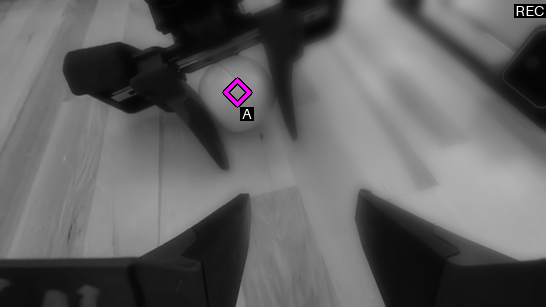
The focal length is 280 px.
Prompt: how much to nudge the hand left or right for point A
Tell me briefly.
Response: Should be 3.5 cm left.

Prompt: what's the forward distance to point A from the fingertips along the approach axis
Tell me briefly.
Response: Around 8.5 cm to go.

